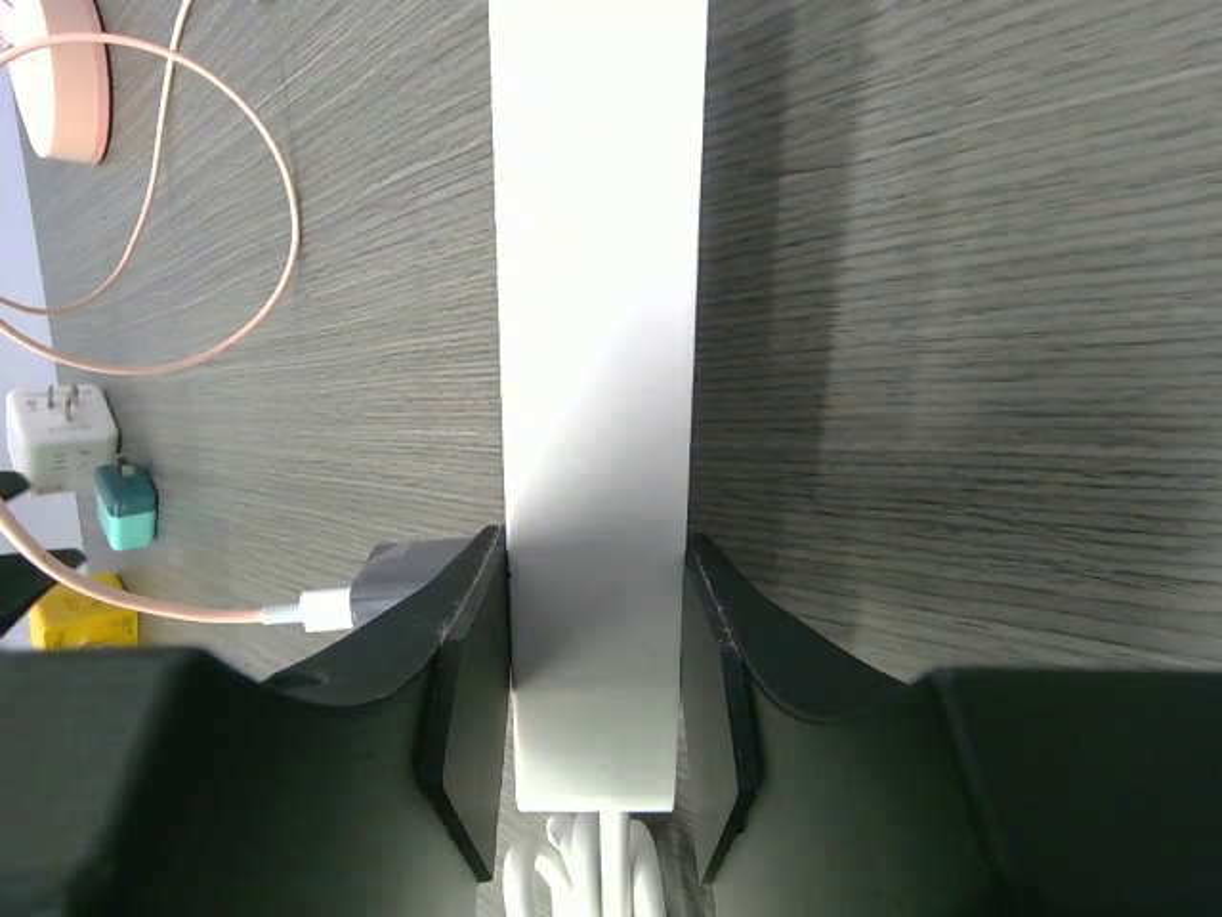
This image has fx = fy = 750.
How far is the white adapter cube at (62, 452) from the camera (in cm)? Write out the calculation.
Real size ≈ 7.3 cm
Edges: (59, 386), (65, 489)
Apparent size = √((65 − 59)² + (489 − 386)²) = 103 px
Depth = focal length × real size ÷ apparent size = 750 × 7.3 ÷ 103 = 53.2 cm
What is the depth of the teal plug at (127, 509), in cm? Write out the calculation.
Real size ≈ 5.8 cm
Edges: (123, 461), (131, 548)
Apparent size = √((131 − 123)² + (548 − 461)²) = 87 px
Depth = focal length × real size ÷ apparent size = 750 × 5.8 ÷ 87 = 50.0 cm
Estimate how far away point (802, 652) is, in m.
0.085
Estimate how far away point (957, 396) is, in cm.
12.8
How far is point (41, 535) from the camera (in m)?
0.704
